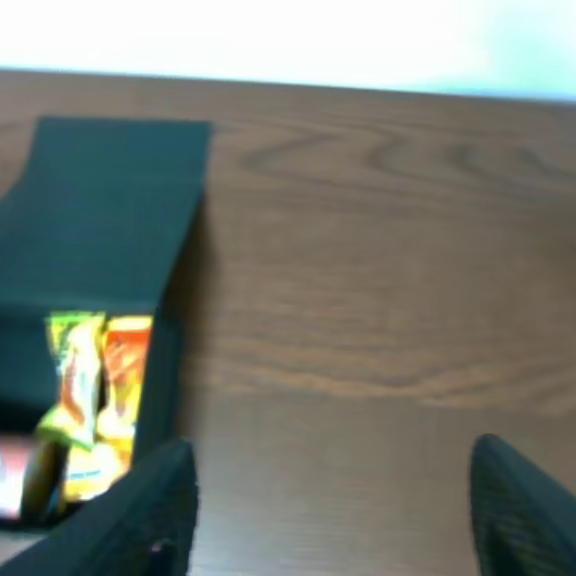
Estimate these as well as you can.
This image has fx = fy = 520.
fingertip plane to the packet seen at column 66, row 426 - 28 cm
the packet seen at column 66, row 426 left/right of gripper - left
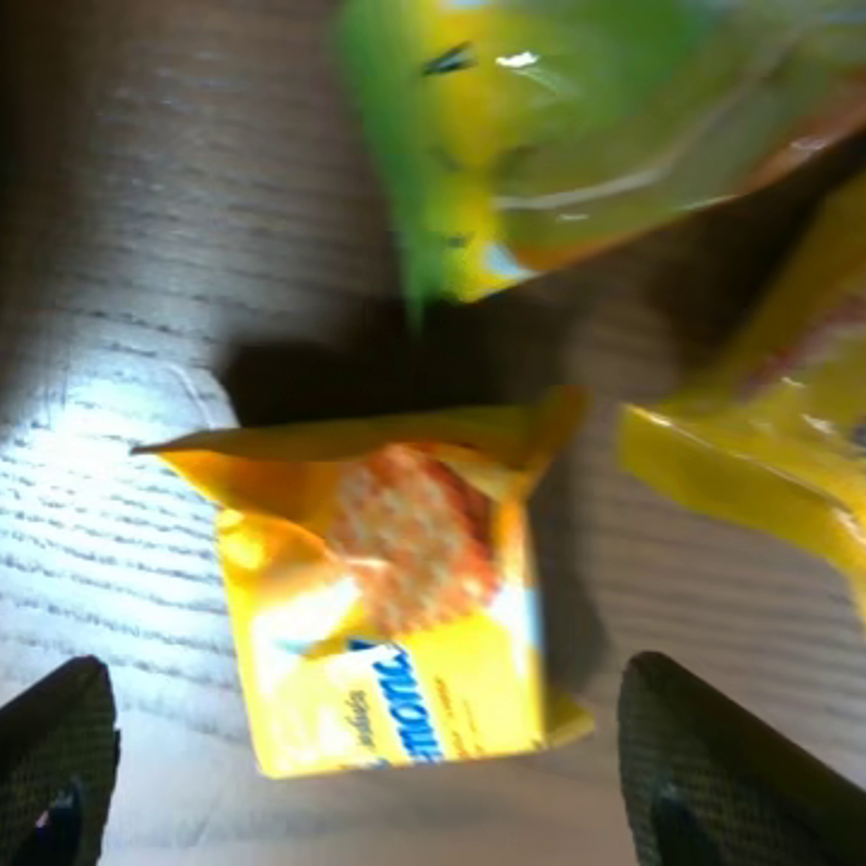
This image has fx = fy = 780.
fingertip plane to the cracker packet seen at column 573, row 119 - 2 cm
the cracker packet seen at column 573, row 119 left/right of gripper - right
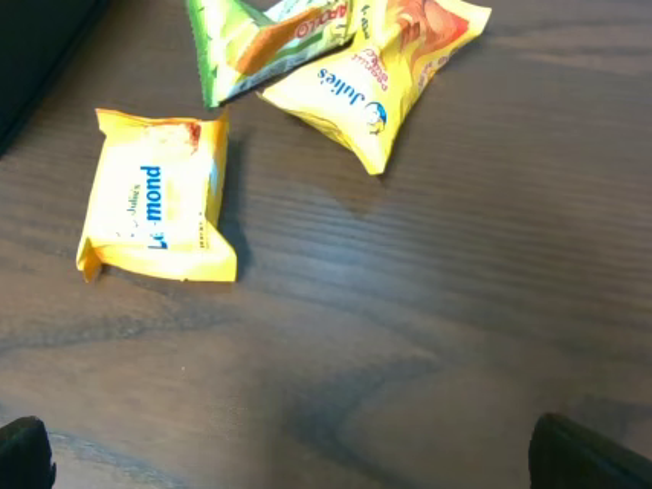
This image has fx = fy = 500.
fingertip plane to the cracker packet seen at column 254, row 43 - 18 cm
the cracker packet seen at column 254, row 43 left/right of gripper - left
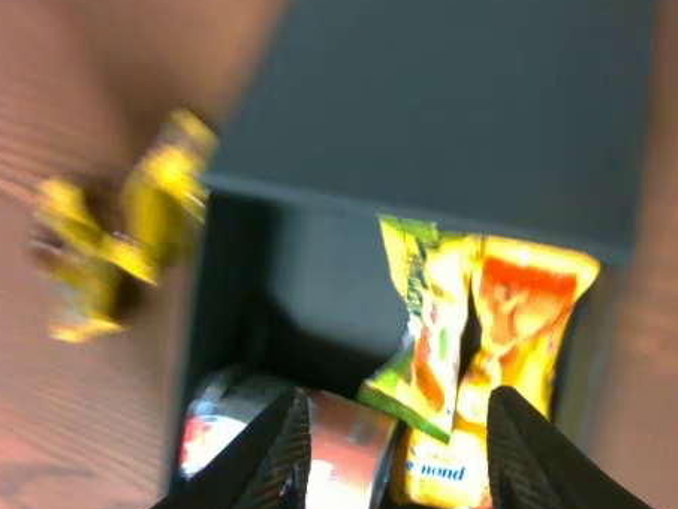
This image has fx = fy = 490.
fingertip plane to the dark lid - 17 cm
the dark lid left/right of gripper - right
